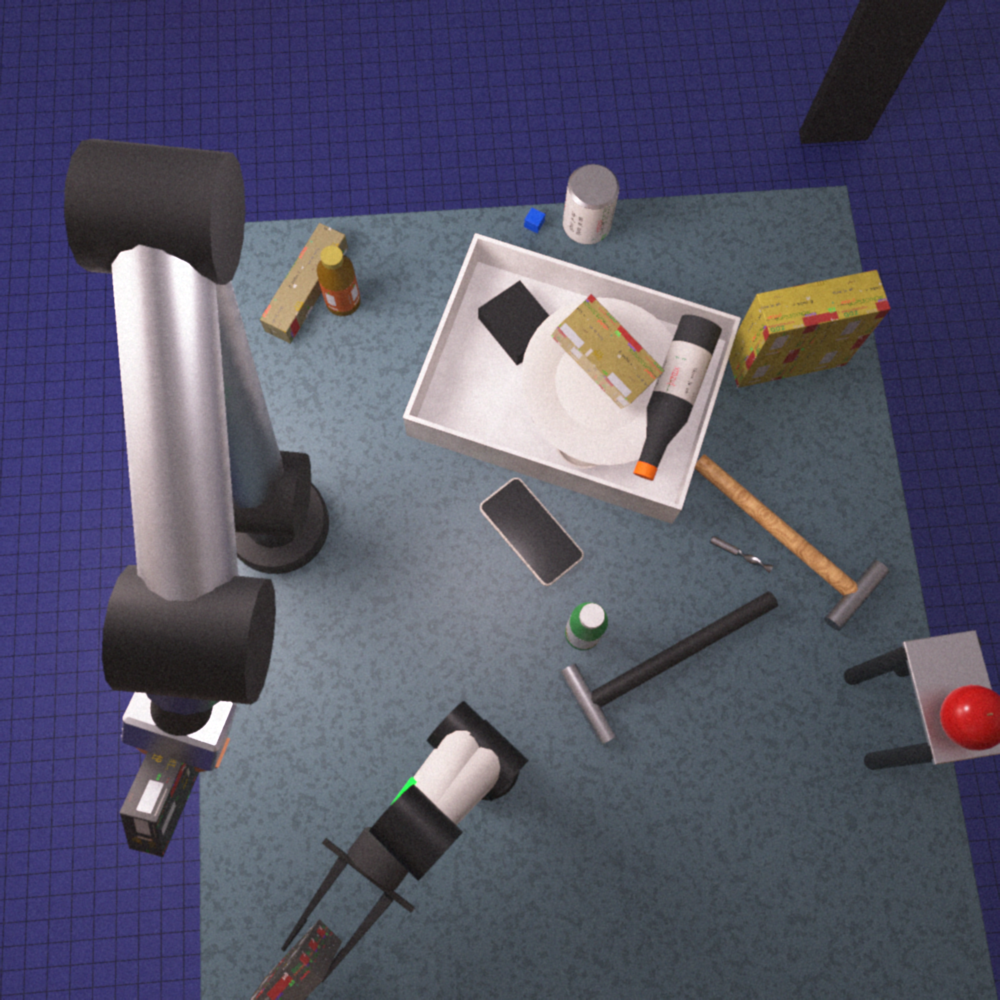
> How far into the scene is the phone at (531,531), counting from the camera? Use a full sentence.
In camera coordinates, the phone at (531,531) has a depth of 1.57 metres.
> distance camera the box at (607,352)
Use a full sentence.
From the lens, the box at (607,352) is about 1.50 metres away.
> What's the depth to the spot at (543,199)? Use a full sentence.
From the lens, the spot at (543,199) is about 2.65 metres away.
> Depth check: which is nearer the camera, the spot at (37,270) or the can at (590,203)? Use a full sentence.
In this photo, of the spot at (37,270) and the can at (590,203), the one closer to the camera is the can at (590,203).
> how much deeper in the frame is the spot at (580,194) than the spot at (337,959)
Use a full sentence.
How much farther the spot at (580,194) is than the spot at (337,959) from the camera: 0.33 metres.
> What is the depth value of the spot at (451,314)? Use a full sentence.
Seen from the camera, the spot at (451,314) lies at a depth of 1.62 metres.
> Checking: how far is the spot at (691,375) from my camera right now? Use a full sentence.
The spot at (691,375) is at a depth of 1.53 metres.
